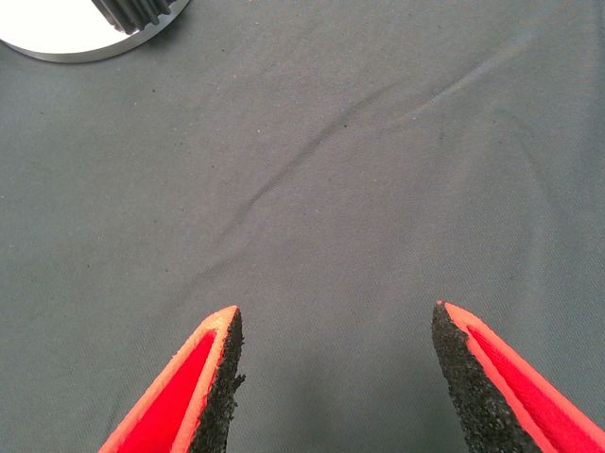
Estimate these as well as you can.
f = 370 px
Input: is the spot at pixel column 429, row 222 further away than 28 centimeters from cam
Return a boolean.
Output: False
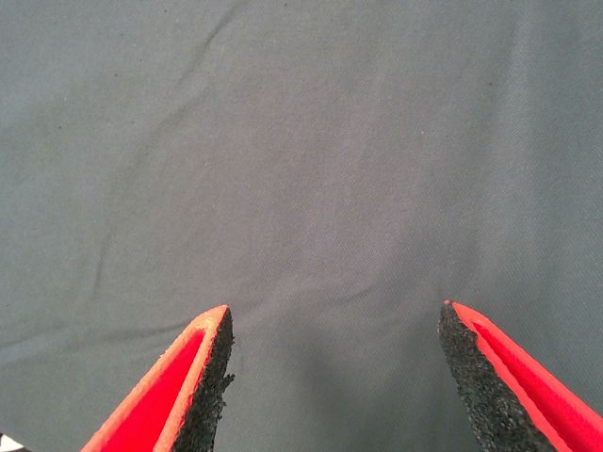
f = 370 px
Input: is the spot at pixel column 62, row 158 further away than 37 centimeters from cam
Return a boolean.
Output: False
